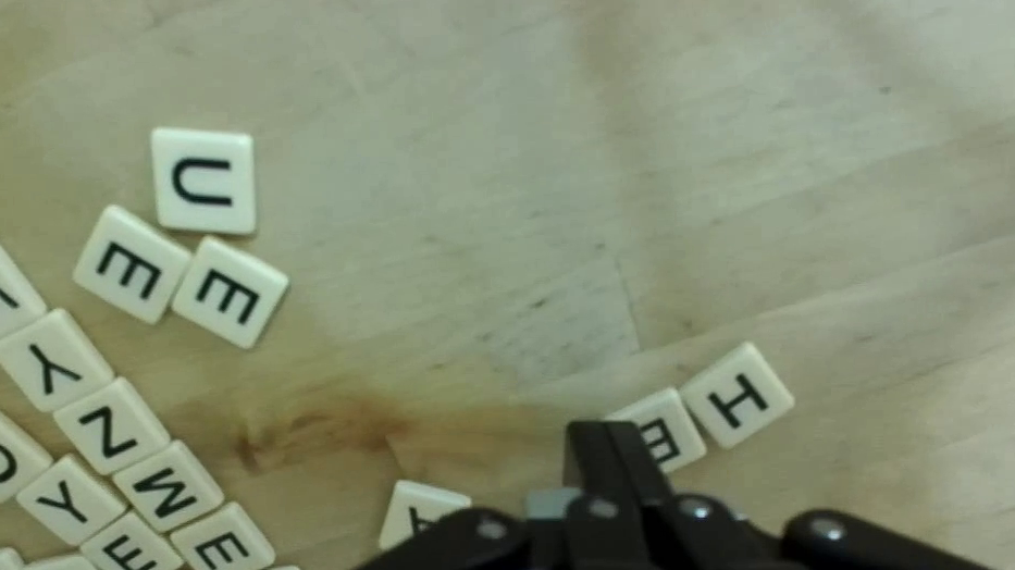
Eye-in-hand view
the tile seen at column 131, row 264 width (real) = 19 millimeters
